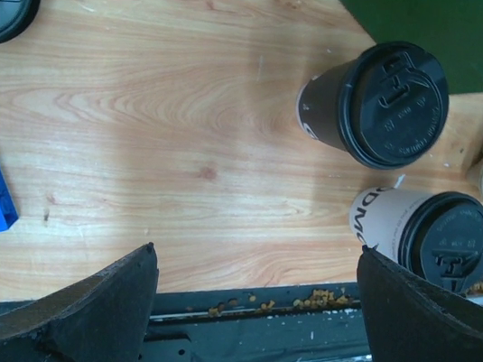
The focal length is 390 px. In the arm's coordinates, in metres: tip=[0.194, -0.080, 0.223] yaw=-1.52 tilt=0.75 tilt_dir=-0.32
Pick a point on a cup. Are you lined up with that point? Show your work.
Cup: at (427, 229)
Spot straight below the gripper: (179, 180)
Offset right in the picture: about 0.175 m
Offset up in the picture: about -0.028 m
Picture right, in the arm's axes = (cos(yaw), sin(yaw)) = (cos(-1.52), sin(-1.52)) = (0.051, -0.999)
Picture up, in the arm's axes = (-sin(yaw), cos(yaw)) = (0.999, 0.051)
Move = offset right * picture right + offset up * picture up = 0.175 * (0.051, -0.999) + (-0.028) * (0.999, 0.051) = (-0.019, -0.176) m
Goal = tip + move = (0.194, -0.080) + (-0.019, -0.176) = (0.175, -0.256) m
Distance to move = sqrt((-0.019)^2 + (-0.176)^2) = 0.177 m
Lined up (within 0.02 m)? 0.177 >= 0.02, so no
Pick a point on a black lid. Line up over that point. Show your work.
Black lid: at (446, 243)
Spot straight below the gripper: (179, 180)
Offset right in the picture: about 0.195 m
Offset up in the picture: about -0.041 m
Picture right, in the arm's axes = (cos(yaw), sin(yaw)) = (cos(-1.52), sin(-1.52)) = (0.051, -0.999)
Picture up, in the arm's axes = (-sin(yaw), cos(yaw)) = (0.999, 0.051)
Move = offset right * picture right + offset up * picture up = 0.195 * (0.051, -0.999) + (-0.041) * (0.999, 0.051) = (-0.031, -0.197) m
Goal = tip + move = (0.194, -0.080) + (-0.031, -0.197) = (0.163, -0.277) m
Distance to move = sqrt((-0.031)^2 + (-0.197)^2) = 0.199 m
Lined up before moving (within 0.02 m)? 0.199 >= 0.02, so no
